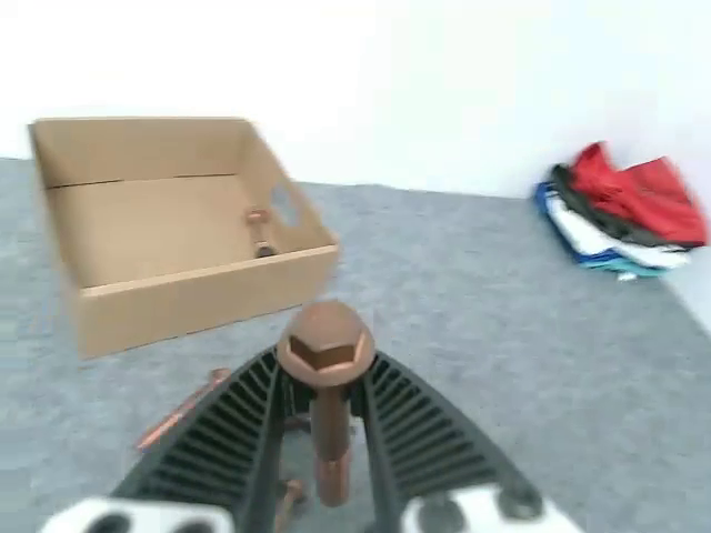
how far away is point (167, 258) from point (249, 465)
Measure in cm. Roughly 36.5 centimetres.
how far away is point (191, 69) from point (389, 471)
Measure in cm. Roughly 44.4 centimetres.
how far away is point (74, 390) from point (417, 43)
Measure in cm. Roughly 42.3 centimetres.
